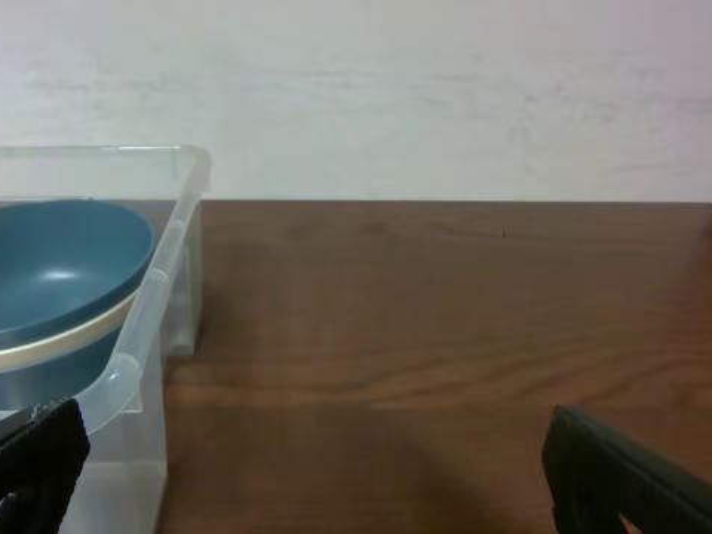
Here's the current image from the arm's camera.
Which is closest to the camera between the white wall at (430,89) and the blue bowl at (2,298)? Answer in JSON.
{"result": "blue bowl"}
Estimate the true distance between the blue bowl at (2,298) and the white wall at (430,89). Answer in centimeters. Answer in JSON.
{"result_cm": 48.1}
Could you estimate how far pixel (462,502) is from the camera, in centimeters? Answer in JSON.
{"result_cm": 27.1}
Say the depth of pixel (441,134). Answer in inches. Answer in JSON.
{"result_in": 23.6}
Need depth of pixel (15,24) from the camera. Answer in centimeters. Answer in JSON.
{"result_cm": 48.2}
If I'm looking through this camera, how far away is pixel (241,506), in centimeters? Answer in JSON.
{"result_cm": 25.5}
